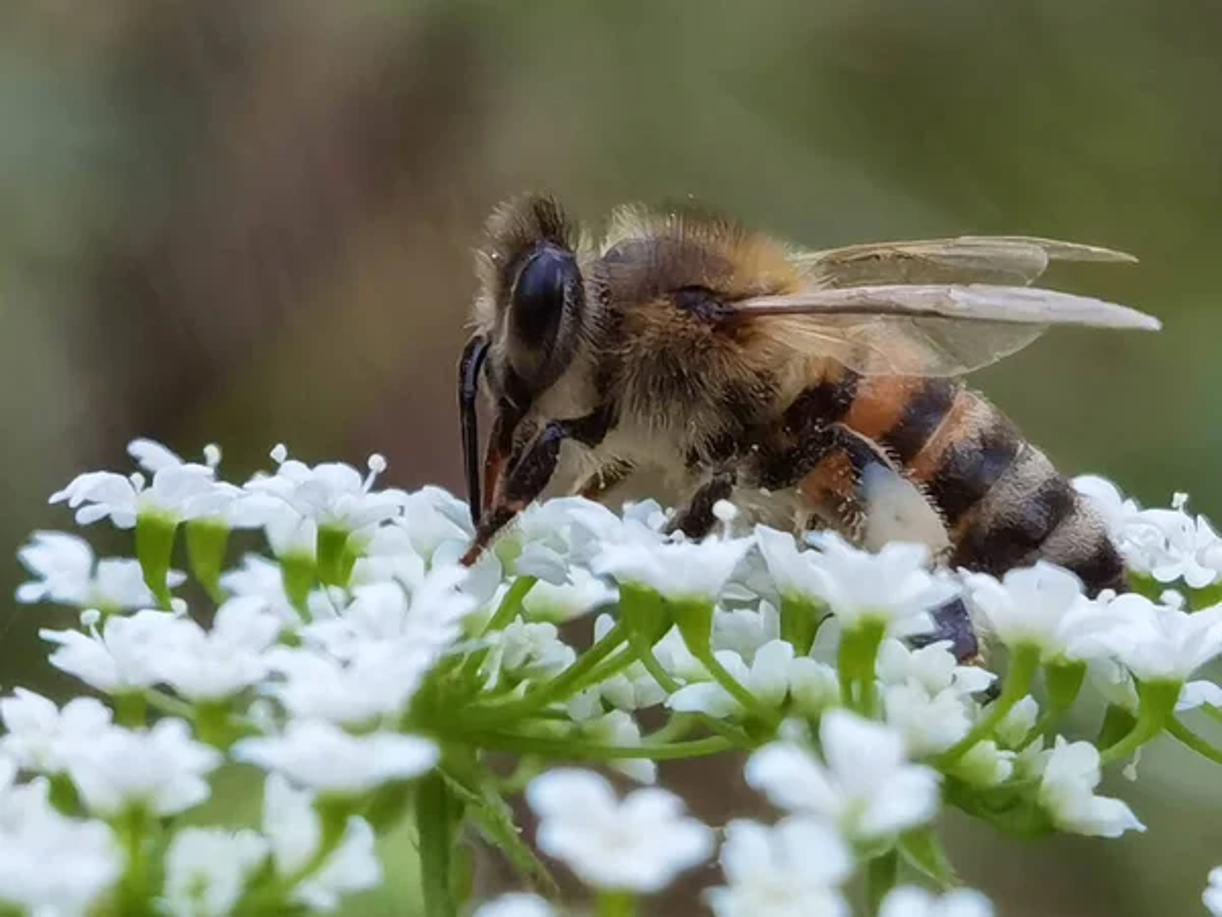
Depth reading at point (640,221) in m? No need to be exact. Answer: About 0.05 meters
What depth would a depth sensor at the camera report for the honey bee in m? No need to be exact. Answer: About 0.05 meters
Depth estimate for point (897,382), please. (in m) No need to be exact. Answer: About 0.05 meters
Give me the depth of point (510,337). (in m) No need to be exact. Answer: About 0.05 meters
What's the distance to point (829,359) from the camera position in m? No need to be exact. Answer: About 0.05 meters
